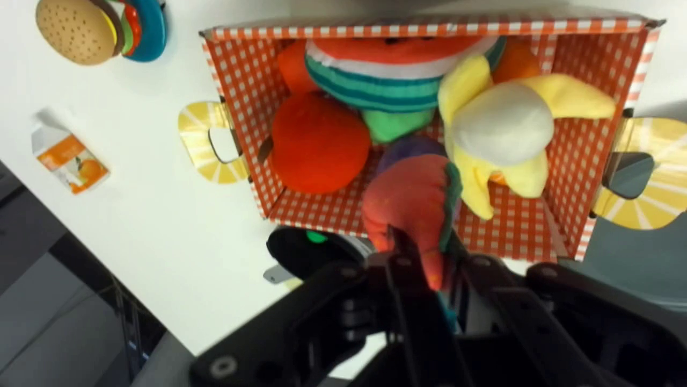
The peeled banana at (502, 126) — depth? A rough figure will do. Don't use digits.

two hundred fourteen millimetres

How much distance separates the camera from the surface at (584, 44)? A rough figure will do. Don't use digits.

two hundred forty-nine millimetres

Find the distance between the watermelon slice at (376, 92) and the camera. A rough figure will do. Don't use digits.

two hundred sixty-seven millimetres

